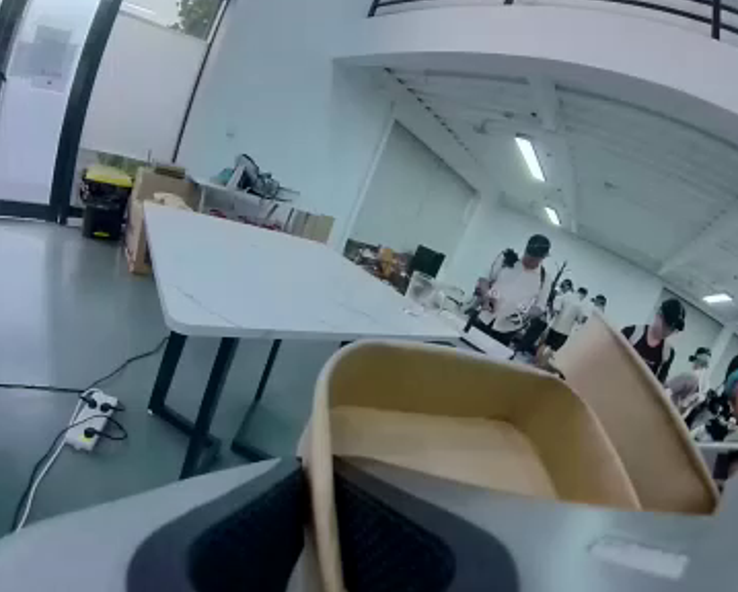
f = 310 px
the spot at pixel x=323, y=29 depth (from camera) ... 8.6 feet.
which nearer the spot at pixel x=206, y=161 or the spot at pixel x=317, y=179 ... The spot at pixel x=206, y=161.
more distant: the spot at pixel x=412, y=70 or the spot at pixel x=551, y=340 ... The spot at pixel x=551, y=340.
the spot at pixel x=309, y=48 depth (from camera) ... 8.6 feet.
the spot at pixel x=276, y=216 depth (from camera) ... 9.7 feet.
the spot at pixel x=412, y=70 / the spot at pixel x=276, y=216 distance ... 7.3 feet.
